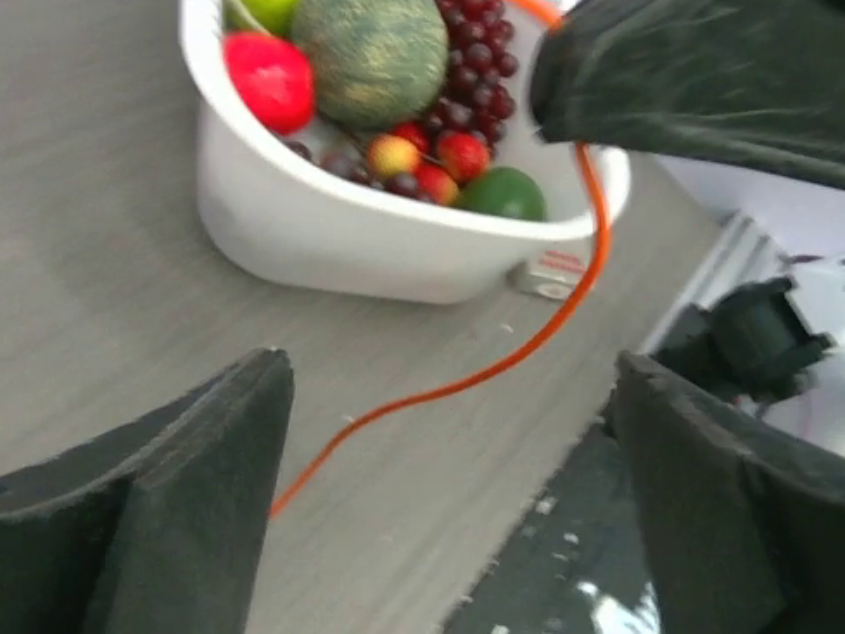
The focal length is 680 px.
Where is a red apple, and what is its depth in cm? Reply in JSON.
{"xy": [462, 152], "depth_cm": 49.7}
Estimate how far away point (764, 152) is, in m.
0.09
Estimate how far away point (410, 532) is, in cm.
41.9
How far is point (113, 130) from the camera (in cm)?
45.3
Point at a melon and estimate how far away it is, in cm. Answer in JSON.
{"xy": [367, 26], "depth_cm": 46.3}
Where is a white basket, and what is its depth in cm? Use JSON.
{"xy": [294, 225], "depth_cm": 37.4}
